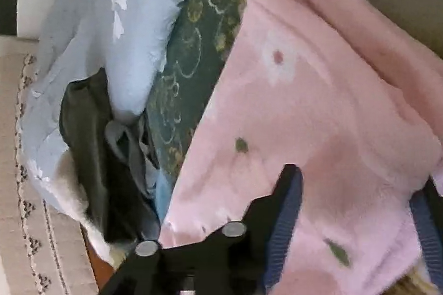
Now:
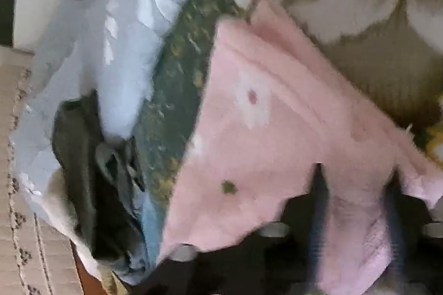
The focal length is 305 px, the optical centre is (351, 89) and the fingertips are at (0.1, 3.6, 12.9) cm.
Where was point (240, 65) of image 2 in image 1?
[268, 24]
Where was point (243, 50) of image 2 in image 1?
[271, 8]
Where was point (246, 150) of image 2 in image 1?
[268, 106]
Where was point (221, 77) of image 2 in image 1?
[249, 34]
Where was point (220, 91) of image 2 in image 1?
[251, 48]
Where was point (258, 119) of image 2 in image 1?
[282, 79]
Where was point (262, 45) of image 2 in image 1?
[291, 5]
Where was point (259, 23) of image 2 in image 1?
out of view
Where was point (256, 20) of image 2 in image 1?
out of view
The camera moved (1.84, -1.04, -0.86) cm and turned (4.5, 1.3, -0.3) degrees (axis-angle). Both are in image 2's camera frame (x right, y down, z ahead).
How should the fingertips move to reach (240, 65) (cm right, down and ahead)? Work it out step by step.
In image 1: (268, 24)
Lens distortion: too large to triangulate
Depth by eye ≈ 14.8 cm
Right of the camera ≈ -5.6 cm
Down from the camera ≈ -1.2 cm
From the fingertips = (right, down, depth) - fingertips = (-5.6, -1.2, 14.8) - (0.1, 3.6, 12.9) = (-5.7, -4.8, 1.9) cm
Between the fingers? no
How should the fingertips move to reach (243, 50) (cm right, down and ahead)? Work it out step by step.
In image 1: (271, 8)
Lens distortion: too large to triangulate
Depth by eye ≈ 14.5 cm
Right of the camera ≈ -5.4 cm
Down from the camera ≈ -2.0 cm
From the fingertips = (right, down, depth) - fingertips = (-5.4, -2.0, 14.5) - (0.1, 3.6, 12.9) = (-5.5, -5.6, 1.6) cm
Between the fingers? no
